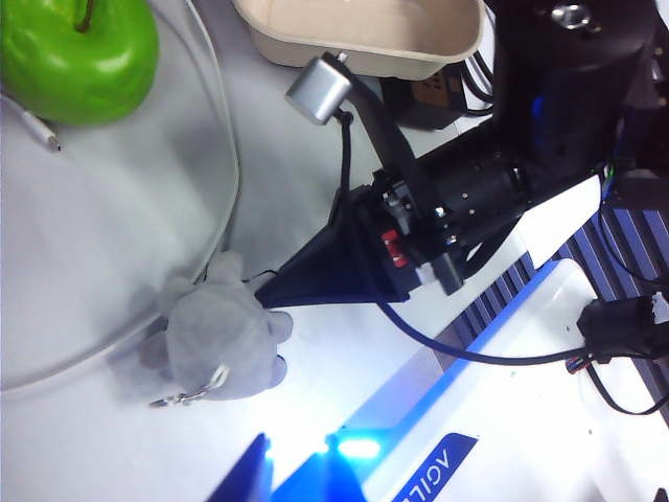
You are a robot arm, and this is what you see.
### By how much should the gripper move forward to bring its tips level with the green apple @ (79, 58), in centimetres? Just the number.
17.9

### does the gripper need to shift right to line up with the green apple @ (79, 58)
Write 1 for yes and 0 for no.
0

